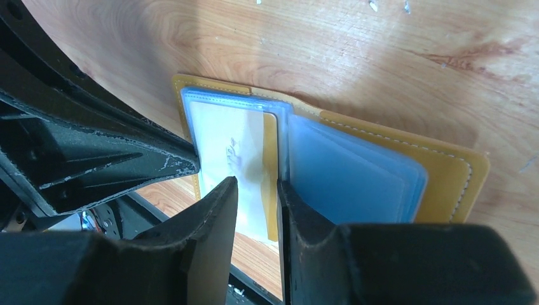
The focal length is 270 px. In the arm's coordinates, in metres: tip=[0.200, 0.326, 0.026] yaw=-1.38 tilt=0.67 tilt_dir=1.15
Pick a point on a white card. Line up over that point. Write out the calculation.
White card: pixel (222, 146)
Going straight down, the gripper lands at: (260, 179)
Gap right in the image ≈ -0.025 m
Gap up in the image ≈ 0.014 m
Image right, in the arm's axes = (cos(yaw), sin(yaw)) = (cos(-1.38), sin(-1.38)) = (0.190, -0.982)
Image up, in the arm's axes = (-sin(yaw), cos(yaw)) = (0.982, 0.190)
Move = gap right × image right + gap up × image up = -0.025 × (0.190, -0.982) + 0.014 × (0.982, 0.190) = (0.009, 0.027) m
Target = tip + move = (0.200, 0.326) + (0.009, 0.027) = (0.209, 0.353) m
Distance to move = √(0.009² + 0.027²) = 0.028 m
Lined up to begin with (within 0.02 m)? 0.028 ≥ 0.02, so no
